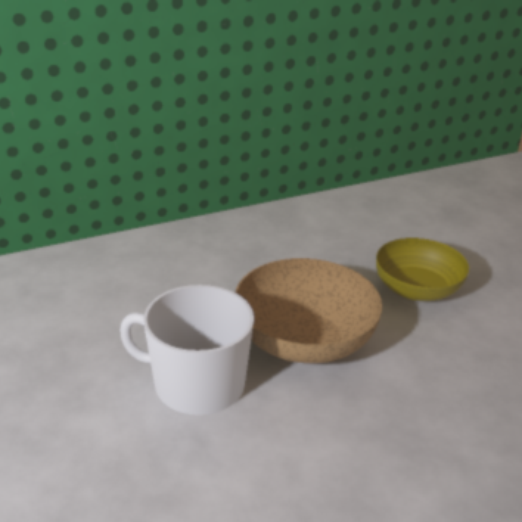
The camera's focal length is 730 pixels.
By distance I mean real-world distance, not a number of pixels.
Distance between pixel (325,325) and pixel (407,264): 15.2 cm
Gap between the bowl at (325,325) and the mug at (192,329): 0.8 cm
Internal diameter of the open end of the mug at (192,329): 9.2 cm
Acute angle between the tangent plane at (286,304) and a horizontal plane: 33 deg
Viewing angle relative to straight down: 56 deg
